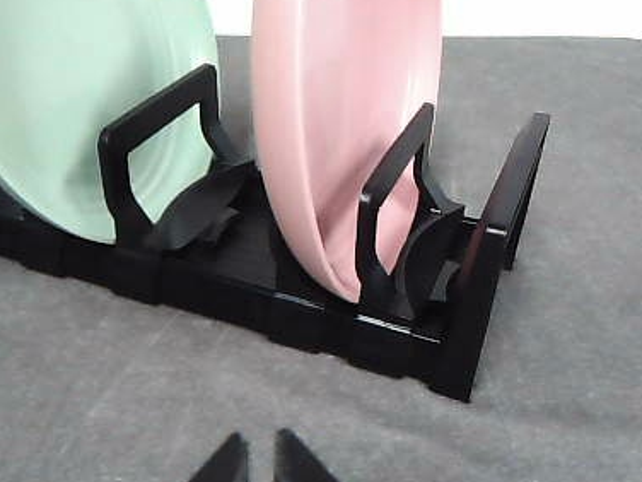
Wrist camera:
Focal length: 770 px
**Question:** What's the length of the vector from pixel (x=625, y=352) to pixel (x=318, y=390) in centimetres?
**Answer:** Estimated: 13.8 cm.

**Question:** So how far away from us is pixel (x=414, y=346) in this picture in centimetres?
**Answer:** Pixel (x=414, y=346) sits about 30.9 cm away.

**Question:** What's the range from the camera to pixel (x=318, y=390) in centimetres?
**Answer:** About 30.8 cm from the camera.

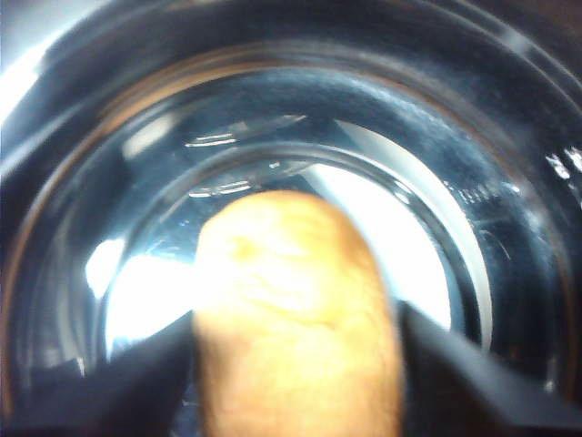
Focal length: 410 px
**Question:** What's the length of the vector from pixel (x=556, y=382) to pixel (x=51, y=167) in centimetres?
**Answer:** Estimated: 16.7 cm.

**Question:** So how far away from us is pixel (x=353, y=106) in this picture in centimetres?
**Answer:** Pixel (x=353, y=106) sits about 14.2 cm away.

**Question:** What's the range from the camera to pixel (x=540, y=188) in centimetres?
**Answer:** About 12.2 cm from the camera.

